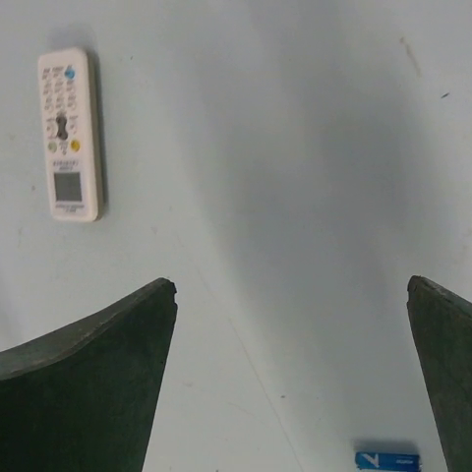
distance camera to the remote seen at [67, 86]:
31.8 centimeters
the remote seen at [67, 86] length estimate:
12.8 centimeters
